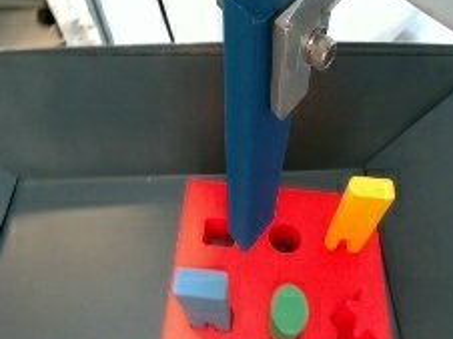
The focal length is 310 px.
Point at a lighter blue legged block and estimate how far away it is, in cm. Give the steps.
Location: (201, 293)
Endpoints: (177, 298), (227, 298)
Apparent size = 227 - 177 = 50 px
Physical size ≈ 4.0 cm
Distance from the camera = focal length · physical size / apparent size = 310 · 4.0 / 50 = 24.8 cm
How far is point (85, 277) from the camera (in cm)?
38.2
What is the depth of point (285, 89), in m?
0.136
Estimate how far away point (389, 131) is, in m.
0.428
